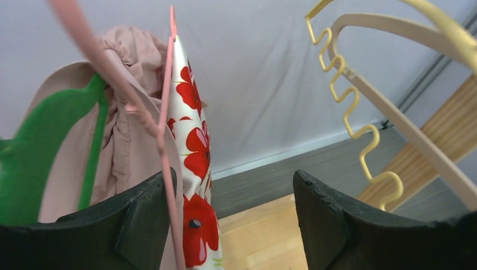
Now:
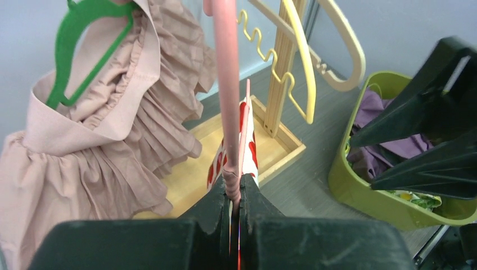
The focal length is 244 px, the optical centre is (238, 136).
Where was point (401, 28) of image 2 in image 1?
out of view
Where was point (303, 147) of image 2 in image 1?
out of view
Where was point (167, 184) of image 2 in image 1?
out of view
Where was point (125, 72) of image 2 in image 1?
hidden
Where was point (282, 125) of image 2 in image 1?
hidden
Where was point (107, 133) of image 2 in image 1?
out of view
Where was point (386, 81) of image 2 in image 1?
out of view
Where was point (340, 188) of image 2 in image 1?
out of view
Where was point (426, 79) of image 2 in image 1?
moved
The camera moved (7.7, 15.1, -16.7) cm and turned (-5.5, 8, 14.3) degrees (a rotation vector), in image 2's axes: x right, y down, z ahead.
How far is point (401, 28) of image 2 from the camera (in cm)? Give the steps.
Match in image 1: out of view, so can't triangulate
Depth by eye ≈ 69.6 cm
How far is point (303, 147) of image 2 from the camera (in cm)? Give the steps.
Match in image 1: out of view, so can't triangulate
Depth by eye ≈ 67.1 cm
